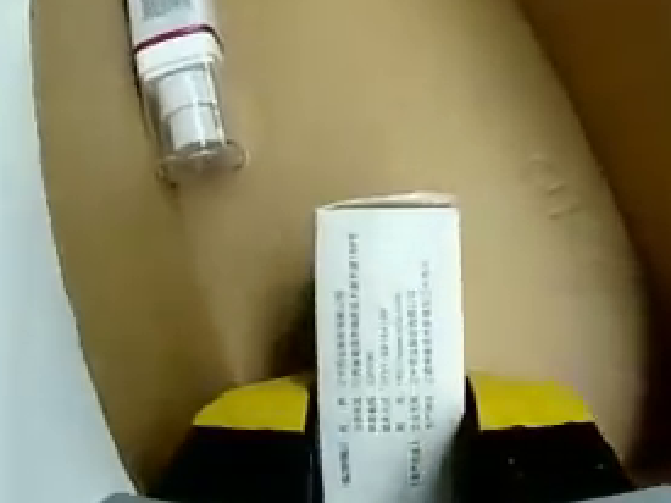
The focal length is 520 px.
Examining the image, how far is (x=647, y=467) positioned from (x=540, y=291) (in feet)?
0.264

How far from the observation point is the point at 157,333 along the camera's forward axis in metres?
0.111

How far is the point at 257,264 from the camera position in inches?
6.56

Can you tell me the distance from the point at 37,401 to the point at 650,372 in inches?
8.78

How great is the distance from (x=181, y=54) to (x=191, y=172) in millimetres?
38

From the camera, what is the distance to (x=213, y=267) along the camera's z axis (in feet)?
0.545

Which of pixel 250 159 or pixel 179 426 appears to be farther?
pixel 250 159

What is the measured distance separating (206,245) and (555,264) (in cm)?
11.8

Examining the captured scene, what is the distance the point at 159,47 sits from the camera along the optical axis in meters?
0.146

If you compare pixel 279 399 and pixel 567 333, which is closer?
pixel 279 399

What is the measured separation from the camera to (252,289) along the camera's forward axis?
6.53 inches

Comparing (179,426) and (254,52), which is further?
(254,52)

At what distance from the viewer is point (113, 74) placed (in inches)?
5.18

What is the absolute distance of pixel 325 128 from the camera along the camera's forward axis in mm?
172

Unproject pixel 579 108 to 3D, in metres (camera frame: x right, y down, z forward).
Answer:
(0.090, -0.051, 0.169)

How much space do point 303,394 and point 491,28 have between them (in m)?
0.151

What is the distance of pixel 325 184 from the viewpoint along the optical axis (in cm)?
17.0

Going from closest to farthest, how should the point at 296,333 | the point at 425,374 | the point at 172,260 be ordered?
the point at 425,374, the point at 172,260, the point at 296,333

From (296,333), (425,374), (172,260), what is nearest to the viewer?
(425,374)

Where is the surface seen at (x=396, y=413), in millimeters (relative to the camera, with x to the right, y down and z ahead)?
(11, 32, 96)

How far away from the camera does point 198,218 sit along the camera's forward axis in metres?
0.168

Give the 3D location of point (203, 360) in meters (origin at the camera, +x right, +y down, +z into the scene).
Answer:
(-0.037, 0.031, 0.140)
